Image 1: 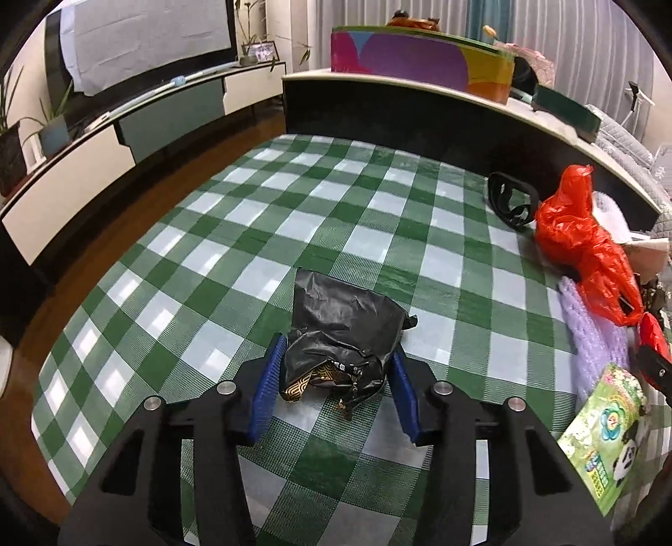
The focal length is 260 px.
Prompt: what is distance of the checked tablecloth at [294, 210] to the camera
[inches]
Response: 8.8 in.

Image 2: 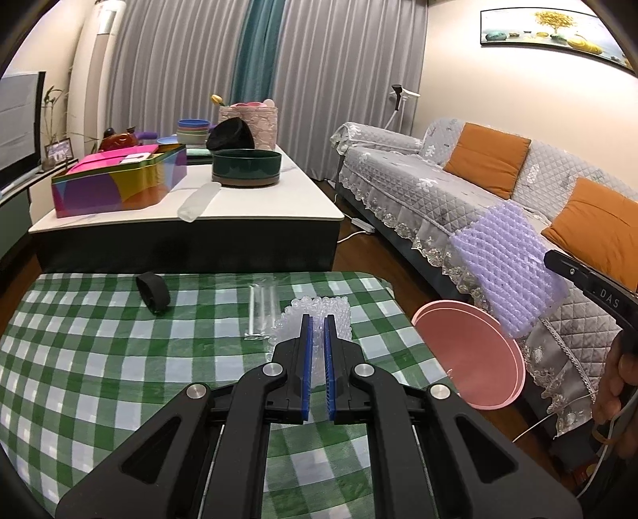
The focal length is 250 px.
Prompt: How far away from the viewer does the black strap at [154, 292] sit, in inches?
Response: 10.2 in.

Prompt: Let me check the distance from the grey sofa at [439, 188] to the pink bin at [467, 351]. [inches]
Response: 24.5 in.

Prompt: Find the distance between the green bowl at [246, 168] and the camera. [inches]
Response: 16.2 in.

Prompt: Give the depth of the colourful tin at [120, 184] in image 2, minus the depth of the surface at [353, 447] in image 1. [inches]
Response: 6.4 in.

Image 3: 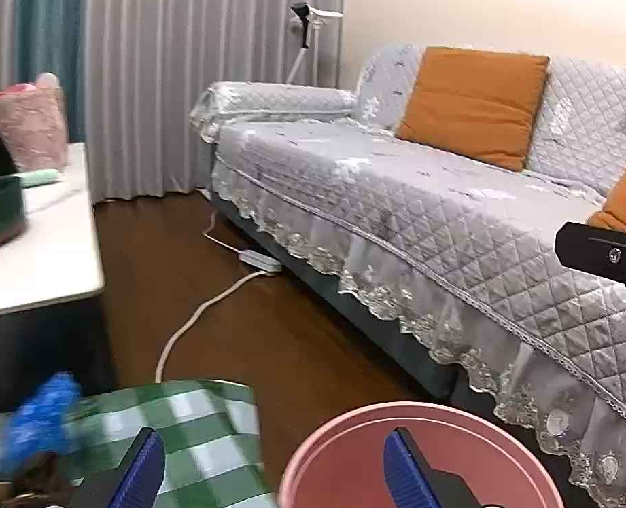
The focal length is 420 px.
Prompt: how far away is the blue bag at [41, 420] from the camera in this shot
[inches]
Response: 8.1 in.

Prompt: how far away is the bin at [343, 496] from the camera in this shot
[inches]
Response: 15.2 in.

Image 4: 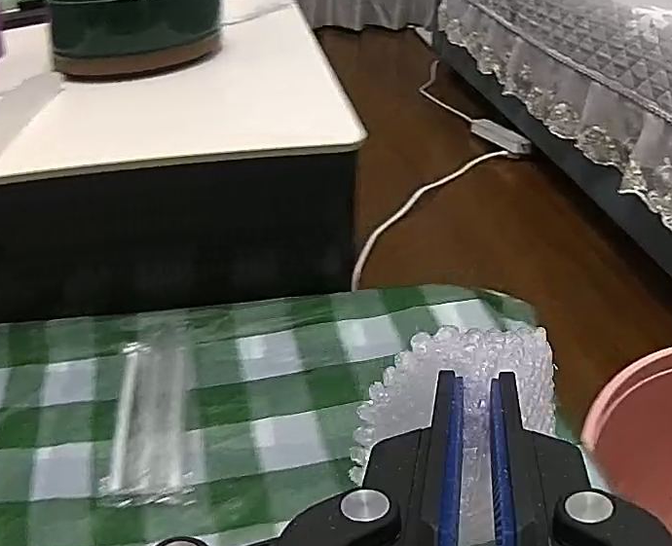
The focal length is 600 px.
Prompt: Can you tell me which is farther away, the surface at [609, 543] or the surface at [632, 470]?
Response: The surface at [632, 470].

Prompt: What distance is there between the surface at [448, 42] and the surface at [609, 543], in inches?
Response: 66.5 in.

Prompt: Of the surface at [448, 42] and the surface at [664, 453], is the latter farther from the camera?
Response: No.

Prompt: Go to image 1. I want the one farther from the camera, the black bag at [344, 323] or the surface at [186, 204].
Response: The surface at [186, 204].

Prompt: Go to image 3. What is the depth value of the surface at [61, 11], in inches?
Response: 58.1 in.

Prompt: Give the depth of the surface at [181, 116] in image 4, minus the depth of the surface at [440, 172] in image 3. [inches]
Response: -20.2 in.

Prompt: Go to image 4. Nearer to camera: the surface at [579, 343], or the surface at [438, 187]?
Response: The surface at [579, 343].

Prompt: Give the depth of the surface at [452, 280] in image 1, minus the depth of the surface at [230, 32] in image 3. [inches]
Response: -72.0 in.

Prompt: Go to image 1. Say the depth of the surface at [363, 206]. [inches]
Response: 9.0 in.

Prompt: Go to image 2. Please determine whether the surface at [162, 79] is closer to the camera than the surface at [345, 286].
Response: No.

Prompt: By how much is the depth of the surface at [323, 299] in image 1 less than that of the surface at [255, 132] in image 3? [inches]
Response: 48.6 in.

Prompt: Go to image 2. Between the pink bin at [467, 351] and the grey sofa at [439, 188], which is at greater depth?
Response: The grey sofa.

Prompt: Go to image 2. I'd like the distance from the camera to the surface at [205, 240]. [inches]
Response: 12.8 in.

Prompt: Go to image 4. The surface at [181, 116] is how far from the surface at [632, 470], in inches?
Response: 15.9 in.

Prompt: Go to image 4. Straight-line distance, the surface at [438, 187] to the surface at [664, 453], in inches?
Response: 31.5 in.

